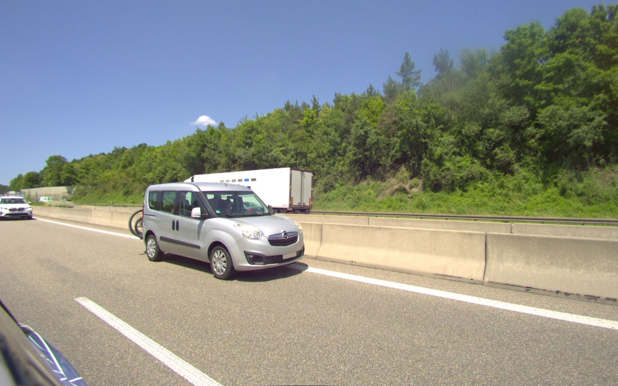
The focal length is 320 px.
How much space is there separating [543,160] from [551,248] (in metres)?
30.0

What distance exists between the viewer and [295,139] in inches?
1939

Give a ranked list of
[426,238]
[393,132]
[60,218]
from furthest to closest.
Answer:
1. [393,132]
2. [60,218]
3. [426,238]

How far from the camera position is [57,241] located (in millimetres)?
11452

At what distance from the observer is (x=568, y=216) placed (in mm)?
22630

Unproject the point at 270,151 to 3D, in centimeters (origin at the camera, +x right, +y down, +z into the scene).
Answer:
(-521, -603, 4962)

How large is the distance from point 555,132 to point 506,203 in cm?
735

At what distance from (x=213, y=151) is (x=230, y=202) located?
58644 millimetres

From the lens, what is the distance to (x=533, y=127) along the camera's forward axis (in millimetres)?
28406

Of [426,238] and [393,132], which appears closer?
[426,238]

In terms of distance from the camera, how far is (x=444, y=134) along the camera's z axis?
3448cm

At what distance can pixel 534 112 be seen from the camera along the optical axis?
101ft

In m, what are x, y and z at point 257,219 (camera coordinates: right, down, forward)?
(-0.94, 0.54, 6.44)

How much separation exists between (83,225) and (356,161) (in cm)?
3020

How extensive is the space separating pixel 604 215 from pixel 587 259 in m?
23.4

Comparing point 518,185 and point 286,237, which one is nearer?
point 286,237

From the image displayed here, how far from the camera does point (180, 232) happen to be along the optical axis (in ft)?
21.6

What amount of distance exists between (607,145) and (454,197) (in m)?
12.5

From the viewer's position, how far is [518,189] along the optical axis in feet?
92.4

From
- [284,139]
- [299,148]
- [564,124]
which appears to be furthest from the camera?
[284,139]

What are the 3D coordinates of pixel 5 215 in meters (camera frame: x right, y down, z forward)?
(-20.91, 1.57, 22.47)

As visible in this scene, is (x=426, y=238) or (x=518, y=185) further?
(x=518, y=185)

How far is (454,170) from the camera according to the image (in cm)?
3180
